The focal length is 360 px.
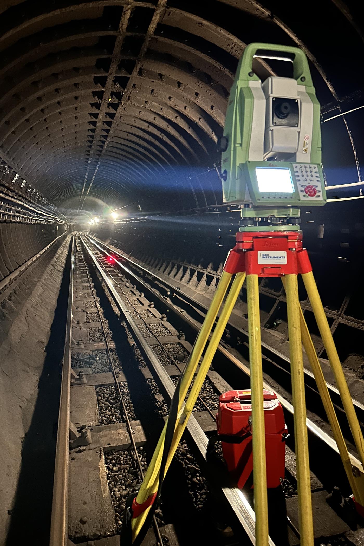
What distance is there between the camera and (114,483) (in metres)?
3.46

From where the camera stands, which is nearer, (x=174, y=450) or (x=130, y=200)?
(x=174, y=450)

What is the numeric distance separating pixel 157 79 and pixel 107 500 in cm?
821

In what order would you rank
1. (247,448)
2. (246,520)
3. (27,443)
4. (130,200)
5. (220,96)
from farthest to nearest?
(130,200) → (220,96) → (27,443) → (247,448) → (246,520)

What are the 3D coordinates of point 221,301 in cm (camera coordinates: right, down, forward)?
(25, 18, 233)

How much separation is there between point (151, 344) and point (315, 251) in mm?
3673

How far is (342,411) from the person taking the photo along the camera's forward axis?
439 cm

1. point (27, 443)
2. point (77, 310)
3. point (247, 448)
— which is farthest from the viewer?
point (77, 310)

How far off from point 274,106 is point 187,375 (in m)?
1.72

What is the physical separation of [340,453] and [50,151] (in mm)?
13913

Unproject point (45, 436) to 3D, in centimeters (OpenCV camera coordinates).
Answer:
(-160, 191, 423)

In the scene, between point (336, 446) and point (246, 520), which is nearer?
point (246, 520)

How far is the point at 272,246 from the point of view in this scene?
79.4 inches

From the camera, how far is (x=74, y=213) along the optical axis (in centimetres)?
6078

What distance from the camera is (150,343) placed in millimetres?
7520

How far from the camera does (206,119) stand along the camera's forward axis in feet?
30.1

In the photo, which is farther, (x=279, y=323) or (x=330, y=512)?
(x=279, y=323)

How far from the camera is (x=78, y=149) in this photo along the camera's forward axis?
49.7 ft

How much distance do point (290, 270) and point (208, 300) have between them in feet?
26.9

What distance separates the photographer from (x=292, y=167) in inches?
82.7

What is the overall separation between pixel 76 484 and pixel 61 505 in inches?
25.3

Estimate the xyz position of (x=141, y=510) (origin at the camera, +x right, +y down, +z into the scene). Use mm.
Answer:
(-272, 1608, 2451)

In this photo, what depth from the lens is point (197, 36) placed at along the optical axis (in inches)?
269
